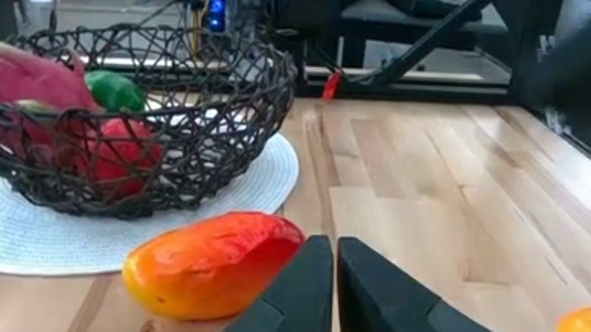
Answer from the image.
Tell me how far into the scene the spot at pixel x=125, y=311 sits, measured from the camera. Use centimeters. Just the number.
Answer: 33.4
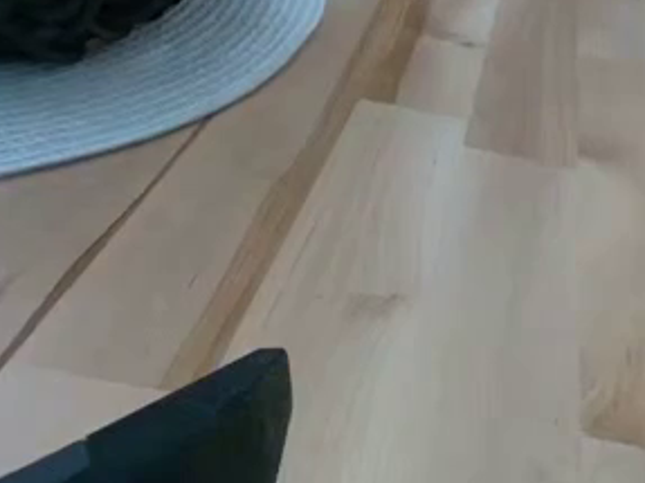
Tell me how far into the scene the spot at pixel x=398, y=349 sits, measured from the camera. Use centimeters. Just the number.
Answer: 19.8
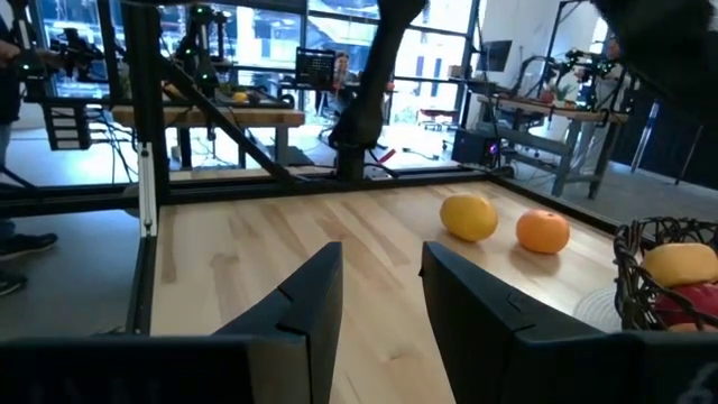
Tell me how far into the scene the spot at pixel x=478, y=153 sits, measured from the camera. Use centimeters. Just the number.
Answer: 371.4
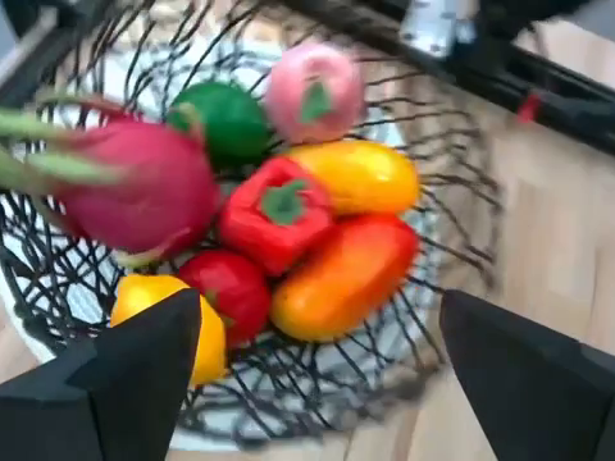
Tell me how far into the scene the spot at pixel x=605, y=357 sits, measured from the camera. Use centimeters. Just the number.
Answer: 7.1
